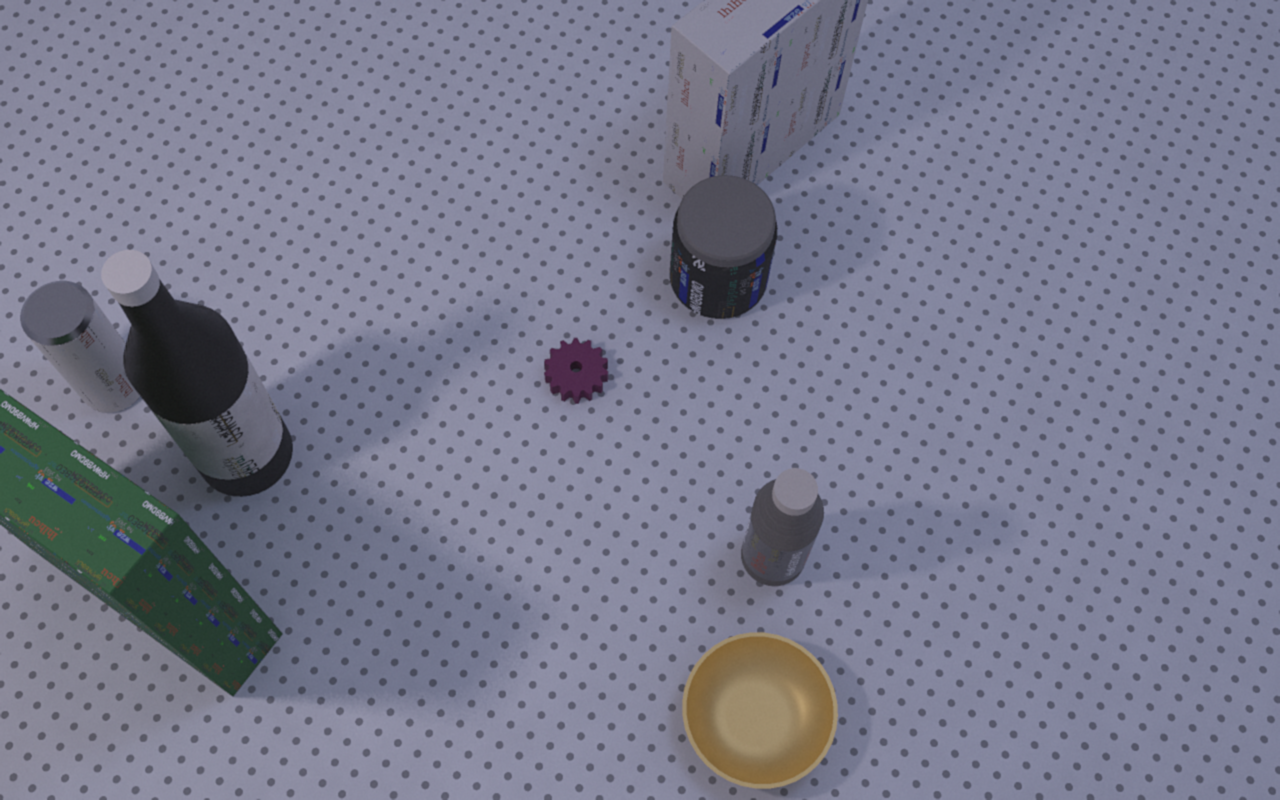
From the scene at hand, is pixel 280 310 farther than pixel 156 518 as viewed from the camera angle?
Yes

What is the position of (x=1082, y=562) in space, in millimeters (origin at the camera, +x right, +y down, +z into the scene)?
(346, 127, 1112)

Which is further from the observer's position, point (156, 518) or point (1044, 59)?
point (1044, 59)

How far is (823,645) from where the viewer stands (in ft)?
3.552

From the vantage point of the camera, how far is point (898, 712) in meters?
1.063

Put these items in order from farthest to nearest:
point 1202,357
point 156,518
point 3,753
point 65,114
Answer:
1. point 65,114
2. point 1202,357
3. point 3,753
4. point 156,518

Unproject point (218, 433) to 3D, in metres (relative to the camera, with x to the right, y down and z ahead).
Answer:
(-0.299, 0.024, 1.008)

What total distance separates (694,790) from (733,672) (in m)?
0.091

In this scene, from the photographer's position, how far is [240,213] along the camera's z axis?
122.4 centimetres

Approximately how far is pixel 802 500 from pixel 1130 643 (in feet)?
1.027

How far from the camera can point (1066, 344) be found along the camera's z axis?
118.7cm

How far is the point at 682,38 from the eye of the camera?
3.435 ft

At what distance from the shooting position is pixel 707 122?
1.106 metres

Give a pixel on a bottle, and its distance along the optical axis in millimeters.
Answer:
(782, 528), 992 millimeters

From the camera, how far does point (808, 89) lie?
1171 mm

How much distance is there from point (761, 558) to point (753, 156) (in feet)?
1.139

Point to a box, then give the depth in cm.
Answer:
(754, 84), 107.8 cm

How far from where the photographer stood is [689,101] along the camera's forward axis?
1.105m

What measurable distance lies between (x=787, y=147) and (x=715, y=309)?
0.559 feet
